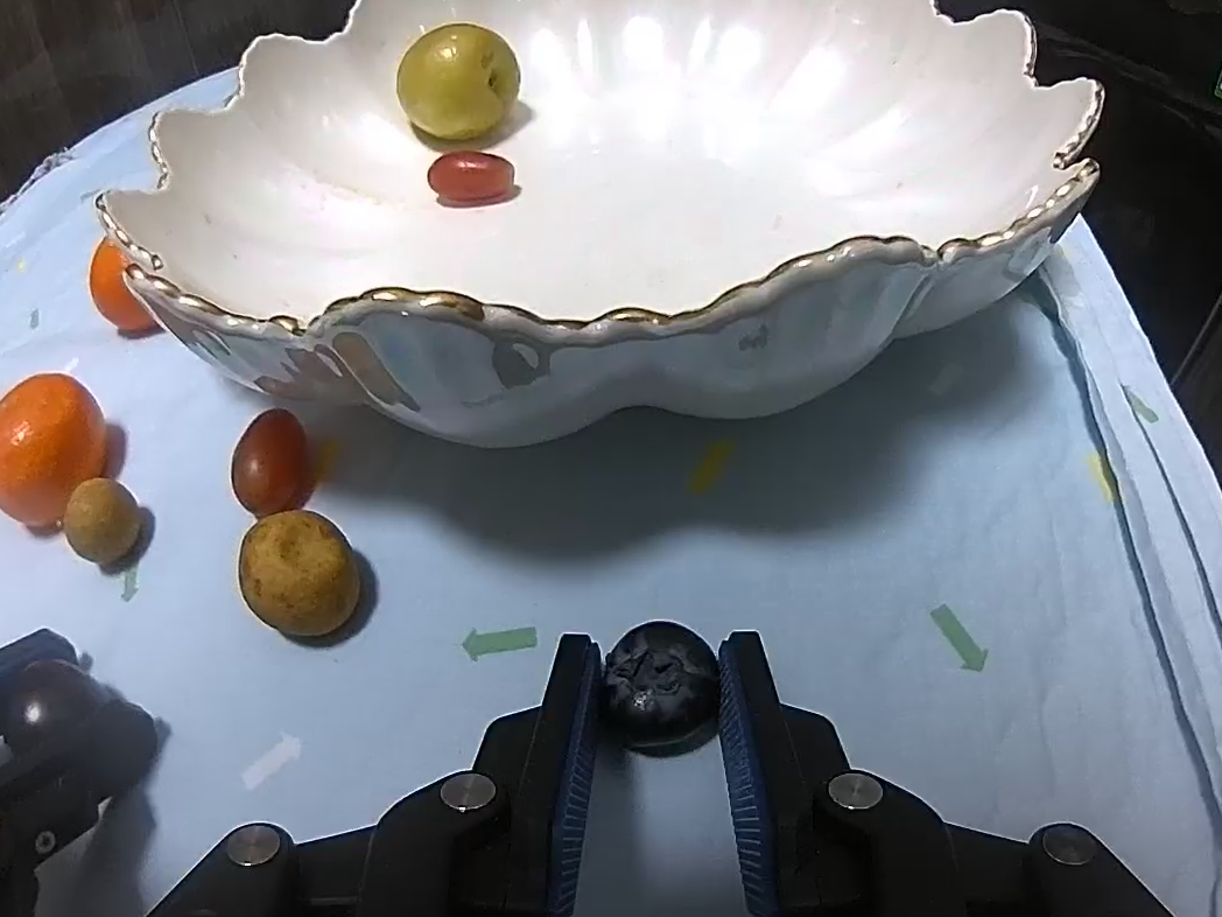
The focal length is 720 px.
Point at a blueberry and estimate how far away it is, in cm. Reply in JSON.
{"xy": [657, 702], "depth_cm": 11.6}
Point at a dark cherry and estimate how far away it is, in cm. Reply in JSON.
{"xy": [67, 686], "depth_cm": 10.5}
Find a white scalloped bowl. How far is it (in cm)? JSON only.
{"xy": [773, 170], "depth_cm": 23.4}
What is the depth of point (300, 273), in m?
0.20
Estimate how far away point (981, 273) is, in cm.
12.0
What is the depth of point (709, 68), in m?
0.27
